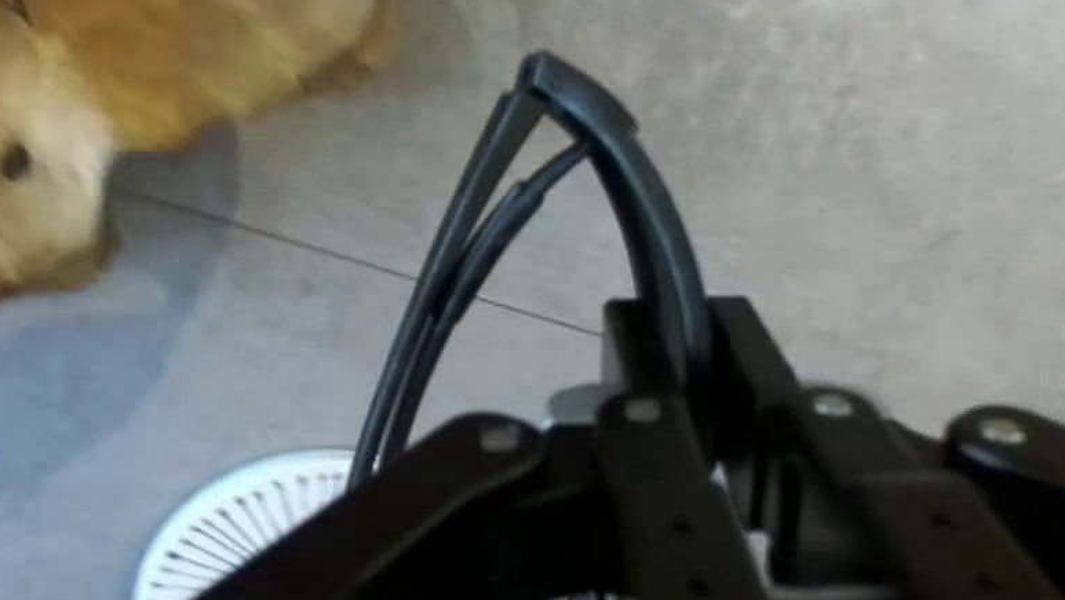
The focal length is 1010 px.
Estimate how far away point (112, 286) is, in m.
0.264
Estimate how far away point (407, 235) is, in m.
0.281
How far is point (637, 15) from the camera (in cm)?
27.5
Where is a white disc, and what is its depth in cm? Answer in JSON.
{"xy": [270, 494], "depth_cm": 29.2}
